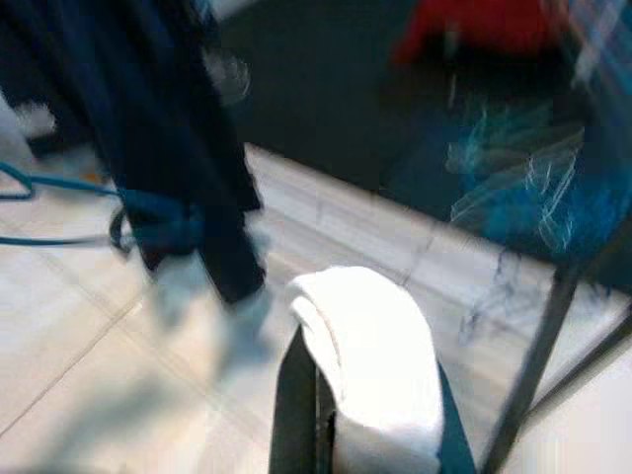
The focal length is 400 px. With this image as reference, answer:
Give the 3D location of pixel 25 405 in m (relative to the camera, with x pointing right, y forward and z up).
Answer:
(-0.657, 0.886, -0.388)

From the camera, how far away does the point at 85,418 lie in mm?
860

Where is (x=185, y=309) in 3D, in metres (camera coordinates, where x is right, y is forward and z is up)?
(-0.321, 0.959, -0.187)

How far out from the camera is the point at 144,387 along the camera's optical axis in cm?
87.5

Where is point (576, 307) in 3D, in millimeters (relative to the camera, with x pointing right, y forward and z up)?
(575, 877, -167)

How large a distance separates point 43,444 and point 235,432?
1.401 ft

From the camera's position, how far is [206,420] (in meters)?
0.811

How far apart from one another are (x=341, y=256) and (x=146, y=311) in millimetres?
498

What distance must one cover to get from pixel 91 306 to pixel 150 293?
0.510 ft

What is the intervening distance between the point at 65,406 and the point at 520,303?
40.66 inches

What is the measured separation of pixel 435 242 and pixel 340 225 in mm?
243

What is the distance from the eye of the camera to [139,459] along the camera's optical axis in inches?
31.97

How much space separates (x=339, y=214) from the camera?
1054mm

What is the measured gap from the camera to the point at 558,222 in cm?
95.4

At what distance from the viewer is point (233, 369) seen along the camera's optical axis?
85.9 cm

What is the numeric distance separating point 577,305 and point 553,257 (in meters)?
0.116

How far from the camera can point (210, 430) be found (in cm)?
79.8

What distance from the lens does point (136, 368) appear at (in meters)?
0.900
